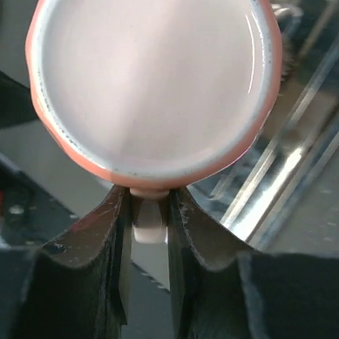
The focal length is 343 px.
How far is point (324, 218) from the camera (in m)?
0.30
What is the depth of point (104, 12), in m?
0.10
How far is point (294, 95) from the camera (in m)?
0.31
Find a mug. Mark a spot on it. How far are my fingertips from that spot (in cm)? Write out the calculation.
Where the fingertips would meet: at (152, 182), depth ~ 14.9 cm
Mug: at (152, 55), depth ~ 9.9 cm
Forward = object depth - fingertip depth = 9.9 - 14.9 = -5.0 cm
Right of the fingertips ~ 0.1 cm
Down from the fingertips ~ -4.4 cm
Straight-line distance = sqrt(forward**2 + right**2 + down**2) = sqrt((-5.0)**2 + 0.1**2 + (-4.4)**2) = 6.7 cm
